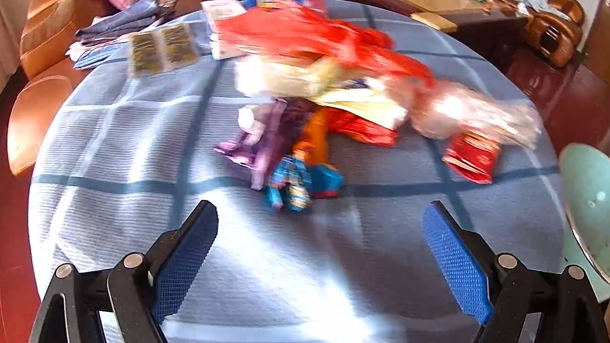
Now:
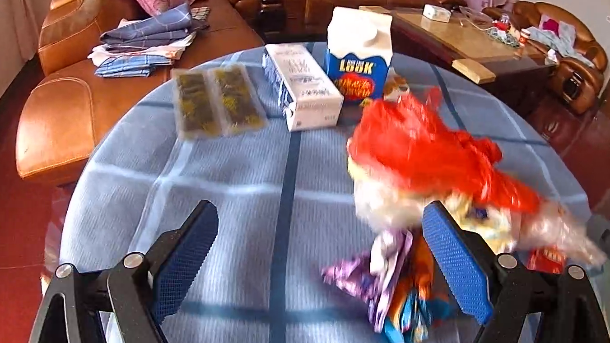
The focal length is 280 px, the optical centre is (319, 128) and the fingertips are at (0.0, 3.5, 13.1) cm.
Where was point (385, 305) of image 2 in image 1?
[262, 166]
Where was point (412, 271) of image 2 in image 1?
[294, 140]
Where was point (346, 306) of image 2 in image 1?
[237, 175]
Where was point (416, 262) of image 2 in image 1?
[299, 133]
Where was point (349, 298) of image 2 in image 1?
[240, 168]
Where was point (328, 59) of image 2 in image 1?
[248, 0]
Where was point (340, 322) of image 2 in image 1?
[229, 188]
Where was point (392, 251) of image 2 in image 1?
[263, 112]
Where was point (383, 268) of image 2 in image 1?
[253, 126]
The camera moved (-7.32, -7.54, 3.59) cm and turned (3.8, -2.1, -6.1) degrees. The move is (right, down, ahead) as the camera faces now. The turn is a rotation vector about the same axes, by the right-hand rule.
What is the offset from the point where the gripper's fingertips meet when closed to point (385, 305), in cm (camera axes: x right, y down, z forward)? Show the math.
In image 1: (262, 166)
Lens distortion: too large to triangulate
Estimated depth ≈ 14.0 cm
Right of the camera ≈ 4.0 cm
Down from the camera ≈ 10.6 cm
From the fingertips = (right, down, depth) - fingertips = (4.0, 10.6, 14.0) - (0.0, 3.5, 13.1) = (4.0, 7.1, 0.9) cm
Between the fingers? no
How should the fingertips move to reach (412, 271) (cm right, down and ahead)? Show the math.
In image 1: (294, 140)
Lens distortion: too large to triangulate
Estimated depth ≈ 16.0 cm
Right of the camera ≈ 6.2 cm
Down from the camera ≈ 9.5 cm
From the fingertips = (right, down, depth) - fingertips = (6.2, 9.5, 16.0) - (0.0, 3.5, 13.1) = (6.2, 6.0, 2.9) cm
Between the fingers? no
